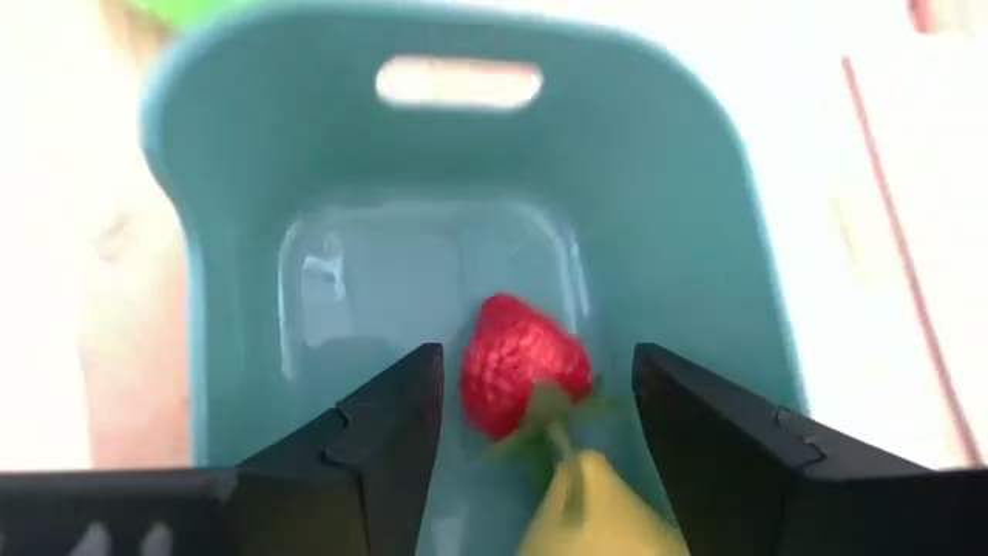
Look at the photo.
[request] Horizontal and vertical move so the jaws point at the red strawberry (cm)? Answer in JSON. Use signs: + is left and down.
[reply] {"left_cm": 0.5, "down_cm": -0.1}
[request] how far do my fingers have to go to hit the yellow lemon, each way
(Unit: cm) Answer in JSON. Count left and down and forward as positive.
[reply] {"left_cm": -0.9, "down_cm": 1.9, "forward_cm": -2.0}
